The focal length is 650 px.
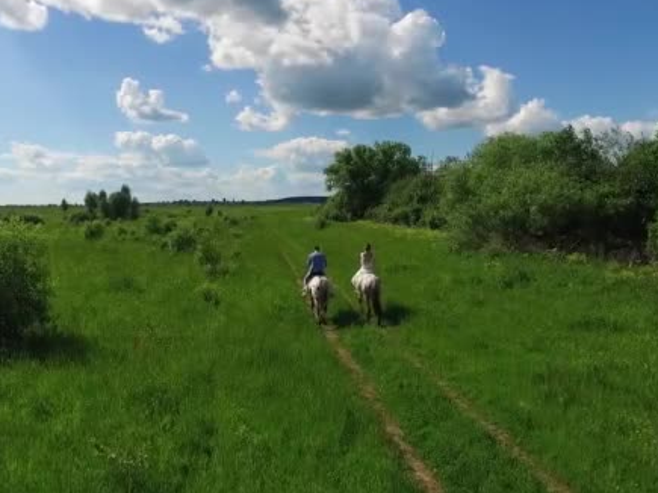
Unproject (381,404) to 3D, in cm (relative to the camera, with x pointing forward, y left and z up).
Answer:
(1226, -99, -297)

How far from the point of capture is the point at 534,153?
54.0 m

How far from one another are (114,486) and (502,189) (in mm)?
35051

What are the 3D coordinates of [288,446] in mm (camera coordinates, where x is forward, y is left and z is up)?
(9997, 633, -3092)

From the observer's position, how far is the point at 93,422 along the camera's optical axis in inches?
421

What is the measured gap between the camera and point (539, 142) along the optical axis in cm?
5592

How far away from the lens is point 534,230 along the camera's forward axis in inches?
1488

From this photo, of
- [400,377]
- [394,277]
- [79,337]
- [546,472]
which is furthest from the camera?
[394,277]

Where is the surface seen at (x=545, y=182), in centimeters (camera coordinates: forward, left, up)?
(3848, -1262, 376)

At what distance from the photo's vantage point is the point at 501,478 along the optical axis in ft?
29.4

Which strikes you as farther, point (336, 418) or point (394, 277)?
point (394, 277)

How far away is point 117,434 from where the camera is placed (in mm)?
10151

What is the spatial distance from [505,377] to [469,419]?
2.67 meters

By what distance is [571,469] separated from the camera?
368 inches

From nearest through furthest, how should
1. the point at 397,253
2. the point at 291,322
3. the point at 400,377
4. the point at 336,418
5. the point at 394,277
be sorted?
the point at 336,418
the point at 400,377
the point at 291,322
the point at 394,277
the point at 397,253

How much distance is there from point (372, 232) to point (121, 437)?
5675cm

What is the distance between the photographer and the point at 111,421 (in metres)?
10.7

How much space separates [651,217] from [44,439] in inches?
1396

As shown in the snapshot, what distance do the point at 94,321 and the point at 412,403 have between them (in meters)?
11.1

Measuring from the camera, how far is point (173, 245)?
45.4 metres

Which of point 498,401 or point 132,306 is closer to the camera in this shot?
point 498,401

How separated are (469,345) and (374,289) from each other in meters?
4.26

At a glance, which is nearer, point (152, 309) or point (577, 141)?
point (152, 309)
